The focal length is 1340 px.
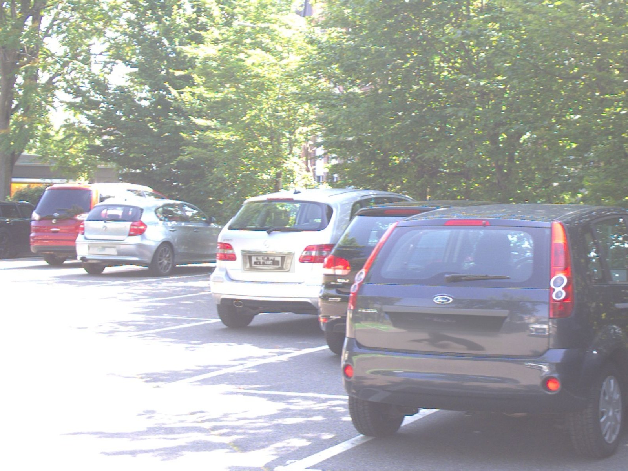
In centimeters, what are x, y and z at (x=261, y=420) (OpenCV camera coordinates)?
(-37, 128, 943)

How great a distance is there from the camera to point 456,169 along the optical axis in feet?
65.0

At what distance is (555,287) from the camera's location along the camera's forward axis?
739 cm

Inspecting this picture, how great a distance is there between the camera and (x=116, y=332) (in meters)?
15.3

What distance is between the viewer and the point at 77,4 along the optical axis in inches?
1417

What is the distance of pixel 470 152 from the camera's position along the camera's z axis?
55.4 feet

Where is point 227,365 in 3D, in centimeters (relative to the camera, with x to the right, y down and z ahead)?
(-79, 119, 1241)

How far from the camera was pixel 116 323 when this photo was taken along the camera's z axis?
53.4 ft

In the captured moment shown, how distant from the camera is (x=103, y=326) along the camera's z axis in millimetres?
15858

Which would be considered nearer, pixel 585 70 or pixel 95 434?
pixel 95 434

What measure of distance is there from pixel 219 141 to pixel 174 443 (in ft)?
75.0

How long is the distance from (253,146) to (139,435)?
1689cm

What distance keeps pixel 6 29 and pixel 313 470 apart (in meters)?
30.2

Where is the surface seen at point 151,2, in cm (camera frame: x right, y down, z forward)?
(-522, -744, 4322)

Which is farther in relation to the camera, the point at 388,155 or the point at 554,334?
the point at 388,155

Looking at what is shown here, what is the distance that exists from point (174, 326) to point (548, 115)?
16.4 feet

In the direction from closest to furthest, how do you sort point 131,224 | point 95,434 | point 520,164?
point 95,434 < point 520,164 < point 131,224

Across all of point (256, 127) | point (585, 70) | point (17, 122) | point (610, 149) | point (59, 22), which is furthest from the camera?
point (17, 122)

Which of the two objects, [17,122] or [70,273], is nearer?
[70,273]

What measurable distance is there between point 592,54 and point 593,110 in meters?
0.83

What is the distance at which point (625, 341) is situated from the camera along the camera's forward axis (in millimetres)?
7842

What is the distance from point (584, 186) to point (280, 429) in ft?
19.3

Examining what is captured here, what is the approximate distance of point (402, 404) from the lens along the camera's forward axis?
7948mm
